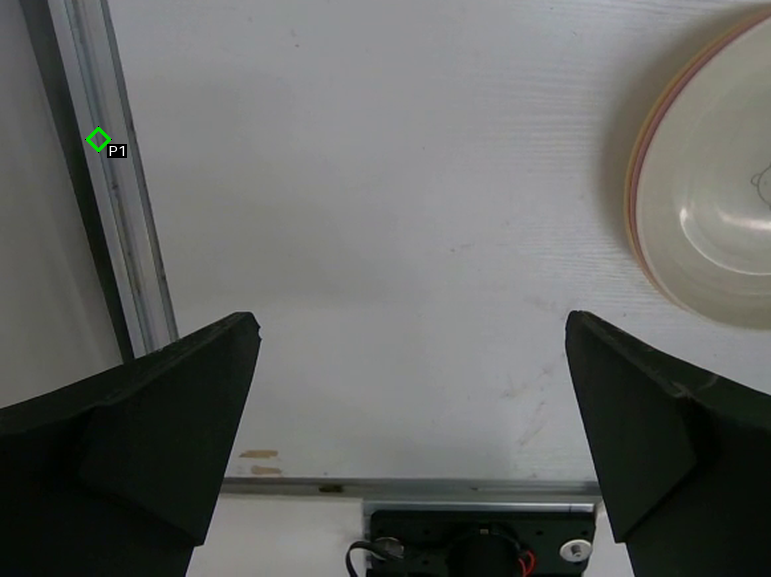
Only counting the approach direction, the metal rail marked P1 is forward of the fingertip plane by 189mm.
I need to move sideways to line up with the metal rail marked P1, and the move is 205mm to the left.
